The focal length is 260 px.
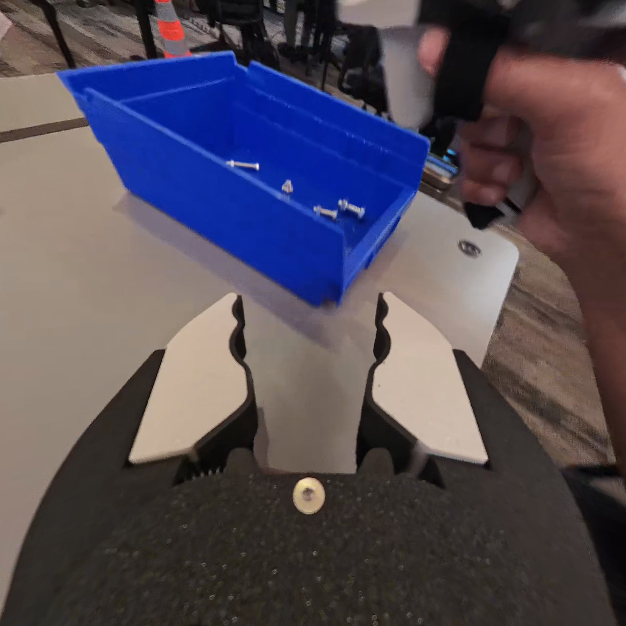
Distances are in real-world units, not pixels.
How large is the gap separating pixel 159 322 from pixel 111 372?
0.049 m

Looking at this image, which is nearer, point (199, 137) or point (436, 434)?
point (436, 434)

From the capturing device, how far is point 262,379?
0.211 meters

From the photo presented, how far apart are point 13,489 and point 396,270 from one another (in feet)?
1.146

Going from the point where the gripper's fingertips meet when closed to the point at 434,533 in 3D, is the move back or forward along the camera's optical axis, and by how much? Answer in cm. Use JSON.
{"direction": "back", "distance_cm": 9.9}

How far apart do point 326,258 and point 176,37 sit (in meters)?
1.845

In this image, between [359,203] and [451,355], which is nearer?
[451,355]

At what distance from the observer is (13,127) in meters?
0.331

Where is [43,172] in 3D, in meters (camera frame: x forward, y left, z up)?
(0.296, 0.304, 0.159)

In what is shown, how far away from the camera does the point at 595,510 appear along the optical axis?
0.218 meters

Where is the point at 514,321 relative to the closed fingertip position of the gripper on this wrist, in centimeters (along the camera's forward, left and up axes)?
(118.8, -102.0, -5.4)

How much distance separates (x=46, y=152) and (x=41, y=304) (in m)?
0.237

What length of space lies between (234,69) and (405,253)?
0.325 meters

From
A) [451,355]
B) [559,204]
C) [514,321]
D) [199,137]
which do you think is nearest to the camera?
[451,355]

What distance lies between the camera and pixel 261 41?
8.179 feet

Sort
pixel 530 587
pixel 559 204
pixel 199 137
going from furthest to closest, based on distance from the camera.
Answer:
pixel 199 137
pixel 559 204
pixel 530 587

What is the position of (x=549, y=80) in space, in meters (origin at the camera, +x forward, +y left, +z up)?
(0.104, -0.094, 0.092)

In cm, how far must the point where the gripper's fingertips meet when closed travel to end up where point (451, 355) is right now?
7.7

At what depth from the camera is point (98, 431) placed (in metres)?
0.064

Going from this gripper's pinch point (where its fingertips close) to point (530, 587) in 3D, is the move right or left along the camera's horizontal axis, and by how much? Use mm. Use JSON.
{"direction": "right", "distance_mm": 33}

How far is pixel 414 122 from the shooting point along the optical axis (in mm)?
150

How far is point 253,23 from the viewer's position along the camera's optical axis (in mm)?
2389

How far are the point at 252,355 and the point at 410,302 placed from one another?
0.587 feet

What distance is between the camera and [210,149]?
14.48 inches

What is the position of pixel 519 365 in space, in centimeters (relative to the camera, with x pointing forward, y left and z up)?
(117.7, -92.4, -23.7)

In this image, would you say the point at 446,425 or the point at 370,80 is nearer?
the point at 446,425

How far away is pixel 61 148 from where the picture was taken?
12.82 inches
